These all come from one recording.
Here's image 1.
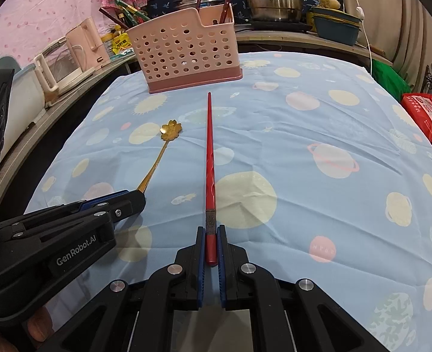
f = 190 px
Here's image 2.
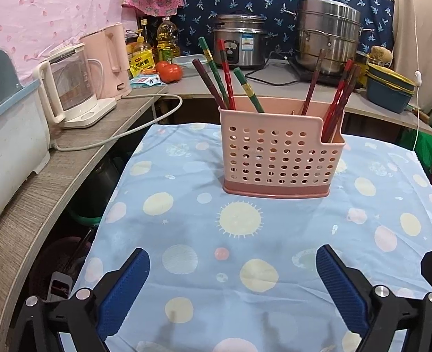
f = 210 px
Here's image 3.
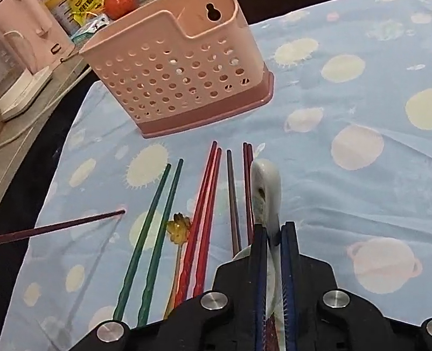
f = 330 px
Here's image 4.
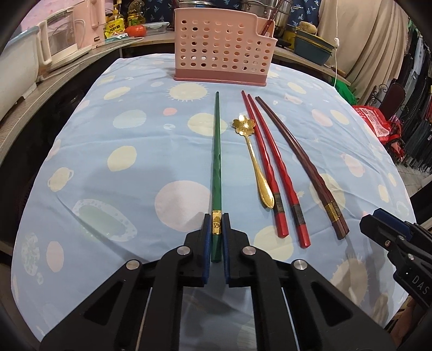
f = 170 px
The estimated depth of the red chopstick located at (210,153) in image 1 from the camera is 172 mm.
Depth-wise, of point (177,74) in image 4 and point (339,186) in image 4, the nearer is point (339,186) in image 4.
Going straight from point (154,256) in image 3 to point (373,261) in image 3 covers 188 mm.
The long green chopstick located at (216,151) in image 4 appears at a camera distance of 166 mm.
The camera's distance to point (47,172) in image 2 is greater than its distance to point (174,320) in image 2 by 136 mm.
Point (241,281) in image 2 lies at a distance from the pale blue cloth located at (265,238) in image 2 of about 72 mm.
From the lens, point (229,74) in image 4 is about 266 mm away.
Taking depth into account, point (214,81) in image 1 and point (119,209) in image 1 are 272 mm apart.
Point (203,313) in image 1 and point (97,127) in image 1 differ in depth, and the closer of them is point (203,313) in image 1.
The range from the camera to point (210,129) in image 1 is 200 mm.
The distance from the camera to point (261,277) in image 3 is 87 mm.
